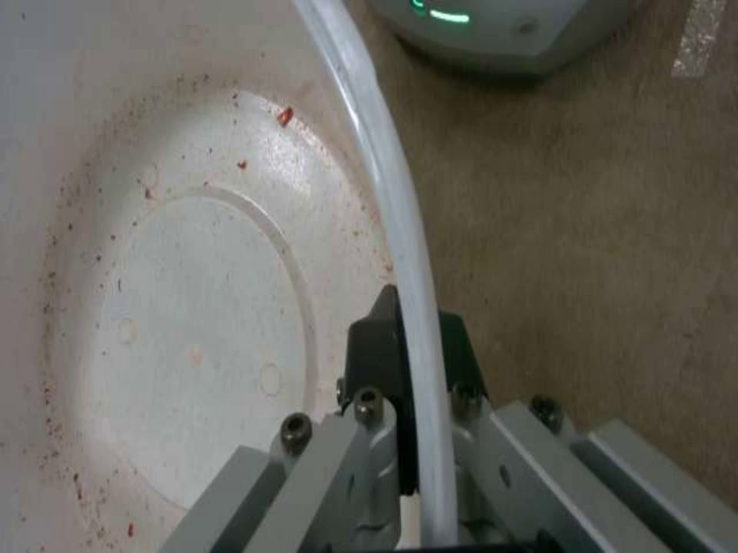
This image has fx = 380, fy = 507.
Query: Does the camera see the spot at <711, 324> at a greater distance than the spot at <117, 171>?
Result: Yes
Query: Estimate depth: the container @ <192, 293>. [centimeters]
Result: It's roughly 19.9 centimeters from the lens.
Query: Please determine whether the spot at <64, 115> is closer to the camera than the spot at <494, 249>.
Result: Yes
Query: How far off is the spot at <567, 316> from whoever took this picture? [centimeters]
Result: The spot at <567, 316> sits about 65.6 centimeters away.
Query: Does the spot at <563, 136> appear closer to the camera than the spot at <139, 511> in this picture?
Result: No
